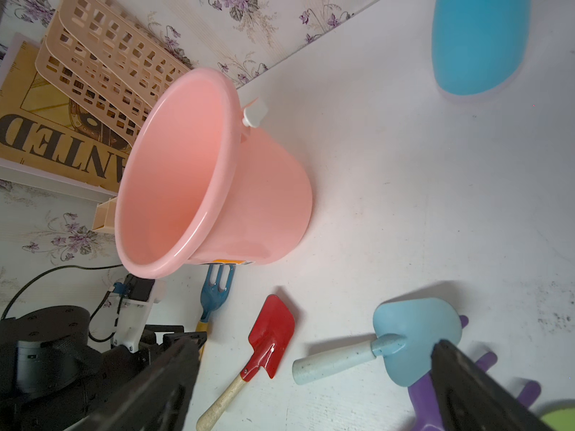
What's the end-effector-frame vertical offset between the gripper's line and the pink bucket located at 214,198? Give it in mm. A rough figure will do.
Up 10 mm
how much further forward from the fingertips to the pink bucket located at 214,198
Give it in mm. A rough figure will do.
119 mm
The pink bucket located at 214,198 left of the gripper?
Yes
